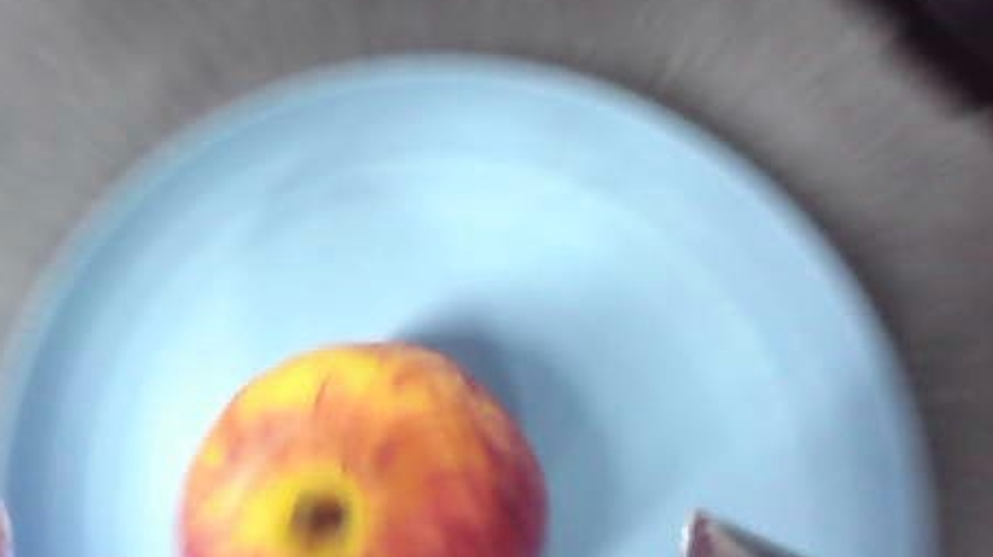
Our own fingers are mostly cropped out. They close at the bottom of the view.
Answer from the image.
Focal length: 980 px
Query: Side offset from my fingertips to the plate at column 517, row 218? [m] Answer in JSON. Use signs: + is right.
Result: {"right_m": 0.038}
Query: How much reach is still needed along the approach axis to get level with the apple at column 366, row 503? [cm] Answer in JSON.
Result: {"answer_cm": 3.2}
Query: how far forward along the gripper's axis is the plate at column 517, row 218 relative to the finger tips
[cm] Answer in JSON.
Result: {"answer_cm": 10.6}
